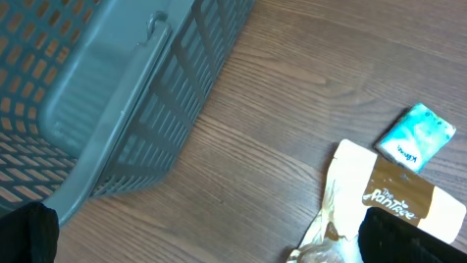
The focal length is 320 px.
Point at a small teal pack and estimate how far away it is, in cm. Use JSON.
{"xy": [421, 132], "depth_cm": 37.7}
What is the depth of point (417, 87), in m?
0.42
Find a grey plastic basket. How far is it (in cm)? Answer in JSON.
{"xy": [50, 81], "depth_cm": 48.0}
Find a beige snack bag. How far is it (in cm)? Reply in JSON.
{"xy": [368, 183], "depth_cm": 35.8}
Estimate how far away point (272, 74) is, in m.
0.46
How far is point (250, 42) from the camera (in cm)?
48.4
